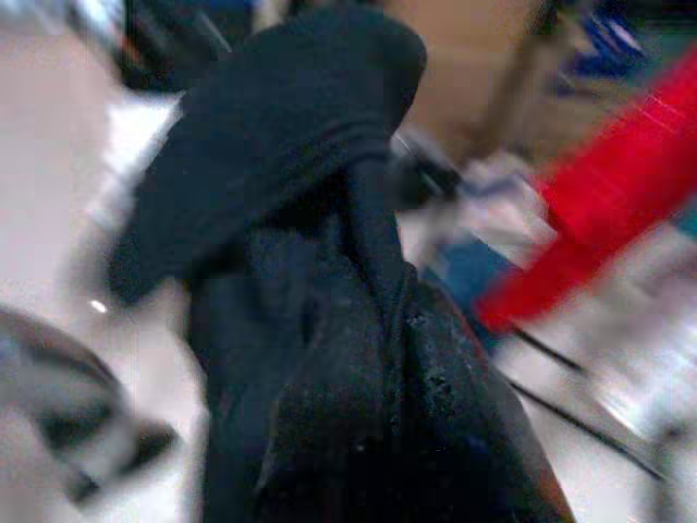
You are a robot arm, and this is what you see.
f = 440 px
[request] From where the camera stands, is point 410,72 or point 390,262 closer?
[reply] Point 390,262
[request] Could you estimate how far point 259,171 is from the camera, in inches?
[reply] Approximately 3.8 inches
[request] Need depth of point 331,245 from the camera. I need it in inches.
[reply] Approximately 3.9 inches
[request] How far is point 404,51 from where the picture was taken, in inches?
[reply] Approximately 4.5 inches
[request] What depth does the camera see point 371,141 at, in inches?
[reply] Approximately 3.8 inches
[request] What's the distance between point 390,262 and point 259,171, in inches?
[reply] Approximately 1.4 inches
